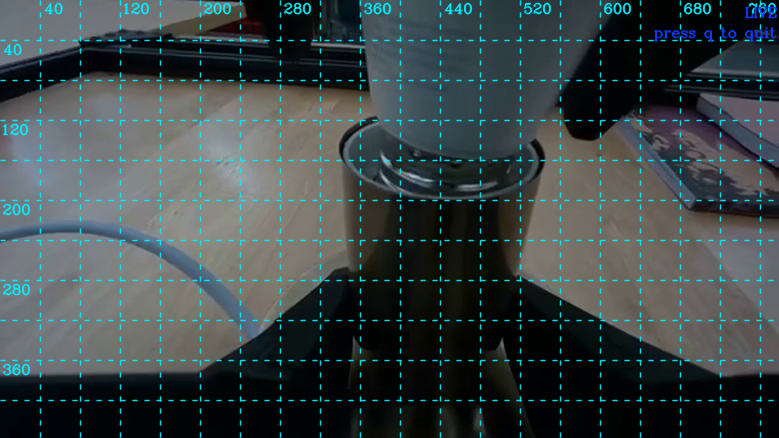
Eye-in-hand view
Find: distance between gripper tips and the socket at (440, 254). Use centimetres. I estimate 4.0cm.
